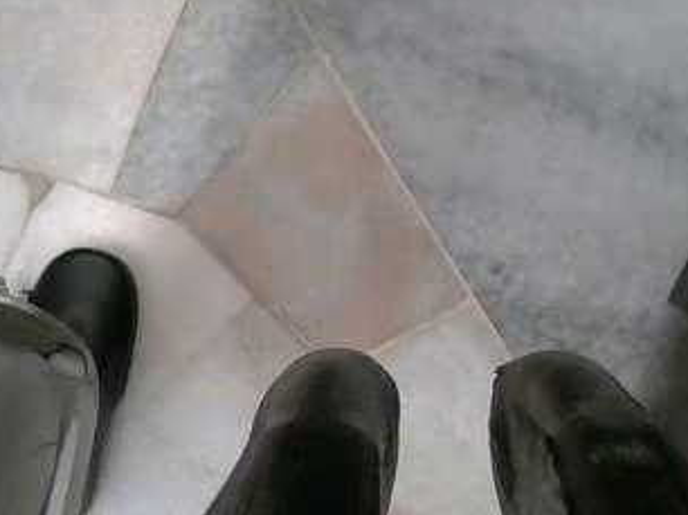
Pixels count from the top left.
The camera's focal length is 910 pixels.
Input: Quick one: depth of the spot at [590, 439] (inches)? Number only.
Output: 3
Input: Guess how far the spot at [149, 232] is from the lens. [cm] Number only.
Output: 63
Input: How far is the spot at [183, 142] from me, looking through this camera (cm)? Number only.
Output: 63
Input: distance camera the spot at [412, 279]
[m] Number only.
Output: 0.66
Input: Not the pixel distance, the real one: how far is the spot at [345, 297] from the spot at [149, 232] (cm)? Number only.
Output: 14
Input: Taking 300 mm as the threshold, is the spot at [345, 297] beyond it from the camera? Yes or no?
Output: Yes
